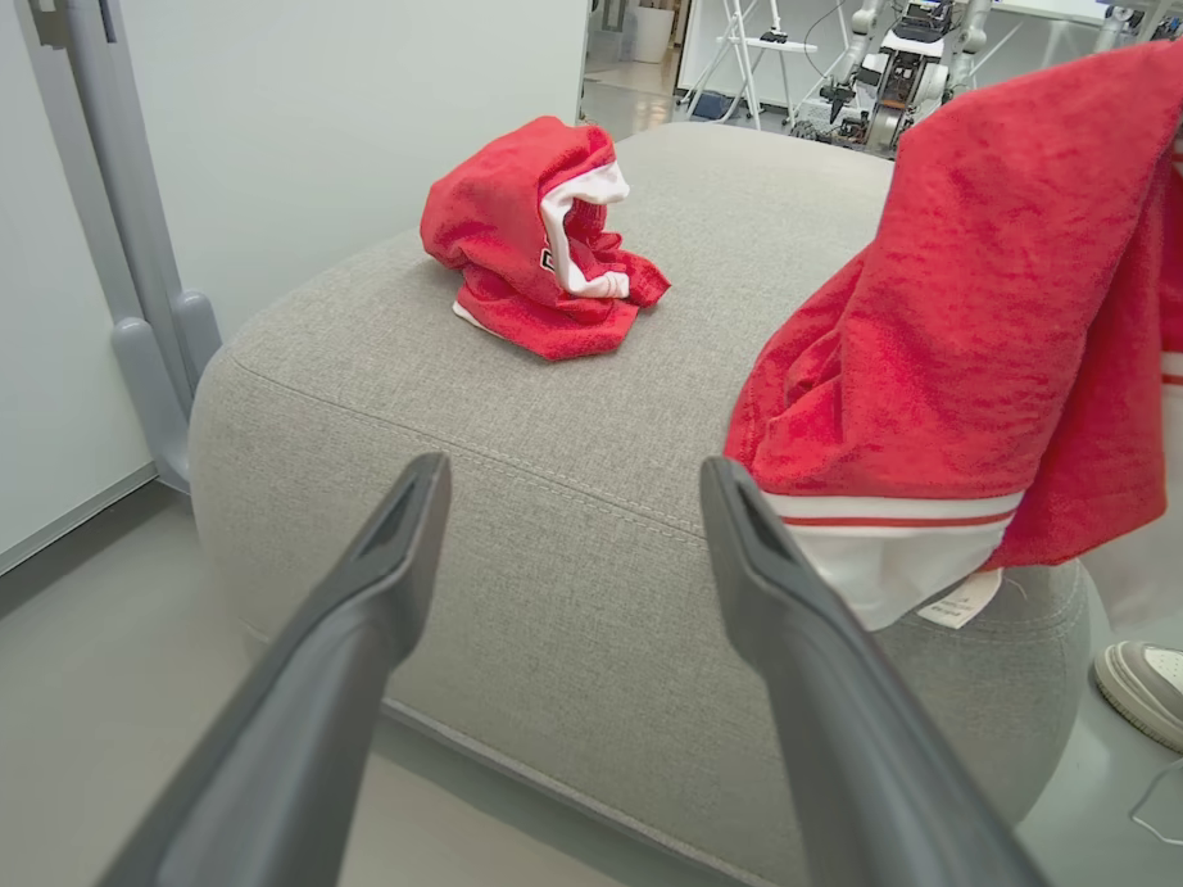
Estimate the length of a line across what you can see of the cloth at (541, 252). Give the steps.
Physical size ~ 14.1 cm
Edge pixels: (496, 140), (582, 355)
Apparent size = sqrt((582 - 496)**2 + (355 - 140)**2) = 232 px
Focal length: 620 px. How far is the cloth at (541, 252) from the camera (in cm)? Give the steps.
Distance = focal length * physical size / apparent size = 620 * 14.1 / 232 = 37.7 cm
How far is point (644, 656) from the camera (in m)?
0.322
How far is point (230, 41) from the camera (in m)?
0.594
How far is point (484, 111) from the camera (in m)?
0.999
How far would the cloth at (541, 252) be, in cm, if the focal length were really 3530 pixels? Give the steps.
Distance = focal length * physical size / apparent size = 3530 * 14.1 / 232 = 214.5 cm
